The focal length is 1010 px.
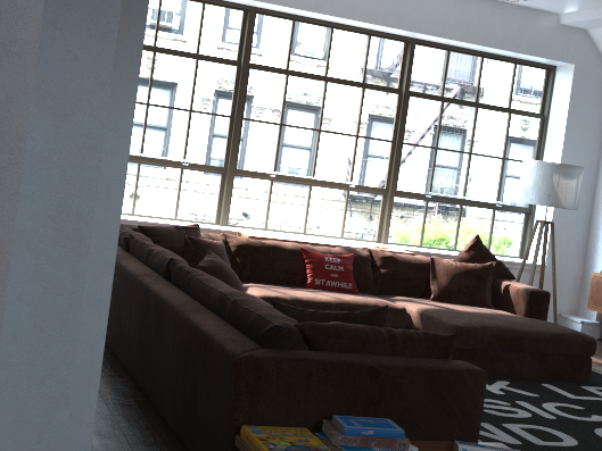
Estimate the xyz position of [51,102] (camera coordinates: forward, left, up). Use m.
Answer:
(2.61, 0.64, 0.32)

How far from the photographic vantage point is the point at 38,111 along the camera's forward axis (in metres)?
2.60

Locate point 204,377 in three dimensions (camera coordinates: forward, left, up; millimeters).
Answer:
(3927, 373, -589)

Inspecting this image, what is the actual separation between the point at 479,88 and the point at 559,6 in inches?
42.7

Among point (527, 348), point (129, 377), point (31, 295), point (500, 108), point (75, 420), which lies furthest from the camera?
point (500, 108)

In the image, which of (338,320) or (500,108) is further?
(500,108)

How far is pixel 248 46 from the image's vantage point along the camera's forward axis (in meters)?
8.73

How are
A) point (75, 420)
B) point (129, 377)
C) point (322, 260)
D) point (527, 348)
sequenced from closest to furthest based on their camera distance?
point (75, 420) → point (129, 377) → point (527, 348) → point (322, 260)

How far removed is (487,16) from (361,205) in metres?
2.08

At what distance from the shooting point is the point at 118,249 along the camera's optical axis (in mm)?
6527

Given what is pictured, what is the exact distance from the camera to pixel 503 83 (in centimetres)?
971

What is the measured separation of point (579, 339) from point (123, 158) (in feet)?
15.0

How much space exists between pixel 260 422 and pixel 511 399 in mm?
2916

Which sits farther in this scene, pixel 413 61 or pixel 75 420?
pixel 413 61

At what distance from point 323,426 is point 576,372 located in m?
3.86

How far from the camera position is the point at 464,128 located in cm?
958

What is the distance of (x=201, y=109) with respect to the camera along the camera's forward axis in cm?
870

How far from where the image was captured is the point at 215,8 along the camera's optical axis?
8.68m

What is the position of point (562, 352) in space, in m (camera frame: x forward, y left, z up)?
(6.96, -1.81, -0.88)

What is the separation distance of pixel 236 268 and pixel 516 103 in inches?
148

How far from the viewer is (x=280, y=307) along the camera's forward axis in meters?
4.34

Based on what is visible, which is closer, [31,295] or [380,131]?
[31,295]

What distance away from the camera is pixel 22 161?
1.36 metres
